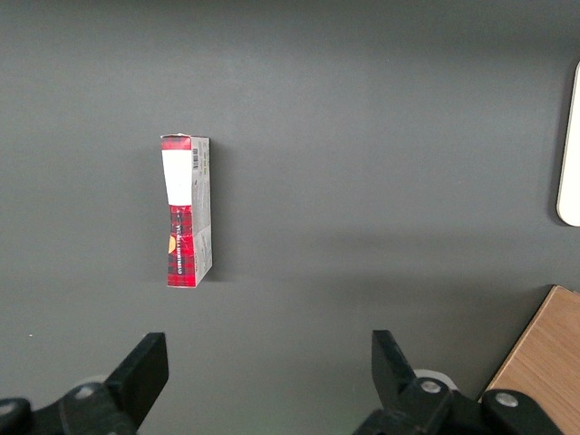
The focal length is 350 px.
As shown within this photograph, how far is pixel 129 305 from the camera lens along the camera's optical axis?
59.2 centimetres

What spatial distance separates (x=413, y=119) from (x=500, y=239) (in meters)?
0.244

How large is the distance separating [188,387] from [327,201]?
0.412 m

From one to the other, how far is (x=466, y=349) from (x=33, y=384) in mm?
766

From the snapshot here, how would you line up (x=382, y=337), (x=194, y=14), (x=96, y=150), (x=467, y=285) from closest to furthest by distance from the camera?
(x=382, y=337), (x=194, y=14), (x=96, y=150), (x=467, y=285)

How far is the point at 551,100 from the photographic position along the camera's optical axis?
0.525m

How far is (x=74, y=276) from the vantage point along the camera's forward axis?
58.0 centimetres

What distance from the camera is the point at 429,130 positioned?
0.531m

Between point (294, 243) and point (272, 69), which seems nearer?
point (272, 69)

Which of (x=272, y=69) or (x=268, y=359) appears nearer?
(x=272, y=69)

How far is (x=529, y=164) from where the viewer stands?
544mm

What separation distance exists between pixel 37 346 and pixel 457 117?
0.791 m

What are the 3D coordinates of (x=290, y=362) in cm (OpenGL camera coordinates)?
(-0.4, -24.6, -61.3)

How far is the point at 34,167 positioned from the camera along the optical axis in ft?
1.782

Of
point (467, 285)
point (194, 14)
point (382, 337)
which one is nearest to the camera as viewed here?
point (382, 337)

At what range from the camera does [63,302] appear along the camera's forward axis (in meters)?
0.589

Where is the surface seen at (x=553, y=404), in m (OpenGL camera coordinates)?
(0.389, -0.272, -0.523)

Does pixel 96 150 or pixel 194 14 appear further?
pixel 96 150

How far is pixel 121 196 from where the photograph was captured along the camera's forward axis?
55.3 cm

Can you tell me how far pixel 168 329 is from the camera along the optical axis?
60.4cm

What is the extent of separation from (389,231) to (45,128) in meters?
0.555

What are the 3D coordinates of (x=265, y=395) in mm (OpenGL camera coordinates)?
(-49, -310, -625)

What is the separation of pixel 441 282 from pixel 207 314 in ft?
1.302
